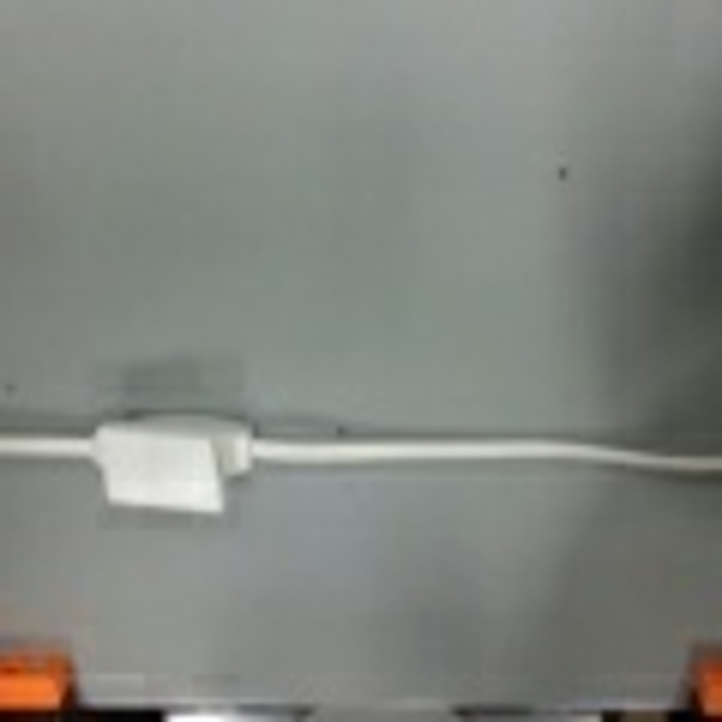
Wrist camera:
1. Where along the depth axis is the surface at (x=454, y=532), counting from the camera, in centimetres?
36.4
2. Where along the depth axis is the surface at (x=195, y=376), counting from the camera, in centimetres?
33.8
3. Where along the depth axis is the surface at (x=694, y=279), counting from the camera, in centimetres?
32.4
4. Where along the depth axis is the surface at (x=592, y=291), counting from the camera, in centimetres?
32.5
5. Where along the depth axis is the surface at (x=454, y=376), counting from the camera, in centimetres?
33.7
6. Where along the depth axis is the surface at (x=177, y=213), counting from the camera, in centimetres?
31.7
7. Distance from camera to the surface at (x=237, y=165): does it exceed 10 cm?
Yes
